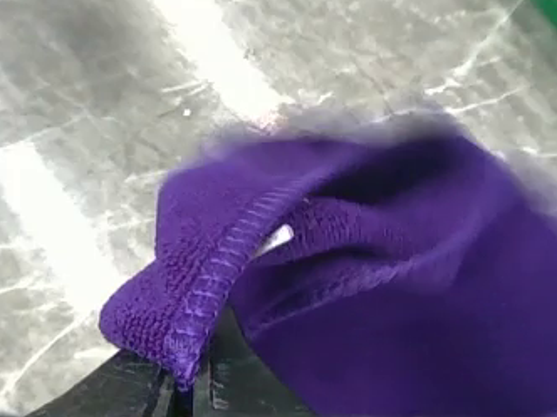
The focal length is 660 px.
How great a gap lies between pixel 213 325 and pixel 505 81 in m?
0.361

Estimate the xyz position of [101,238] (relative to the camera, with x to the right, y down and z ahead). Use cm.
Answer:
(-11.6, 2.0, 42.4)

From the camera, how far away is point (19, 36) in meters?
0.442

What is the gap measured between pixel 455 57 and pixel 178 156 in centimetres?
18.7

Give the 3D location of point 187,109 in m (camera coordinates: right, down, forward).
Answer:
(-0.061, -0.065, 0.432)

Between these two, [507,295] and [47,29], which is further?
[47,29]

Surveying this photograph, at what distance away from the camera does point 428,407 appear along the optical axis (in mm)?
340

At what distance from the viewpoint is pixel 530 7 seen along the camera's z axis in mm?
431

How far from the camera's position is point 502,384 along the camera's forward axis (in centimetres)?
35.0

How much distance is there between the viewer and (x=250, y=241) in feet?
0.392

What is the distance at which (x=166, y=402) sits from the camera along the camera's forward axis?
0.085 m

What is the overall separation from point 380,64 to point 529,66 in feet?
0.301

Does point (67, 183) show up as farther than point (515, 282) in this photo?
Yes

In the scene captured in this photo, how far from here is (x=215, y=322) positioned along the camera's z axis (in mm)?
117

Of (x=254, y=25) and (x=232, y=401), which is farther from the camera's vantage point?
(x=254, y=25)

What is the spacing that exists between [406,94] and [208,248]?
1.094 ft

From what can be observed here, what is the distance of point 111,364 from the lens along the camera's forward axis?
96 millimetres

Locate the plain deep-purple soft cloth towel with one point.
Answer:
(426,257)
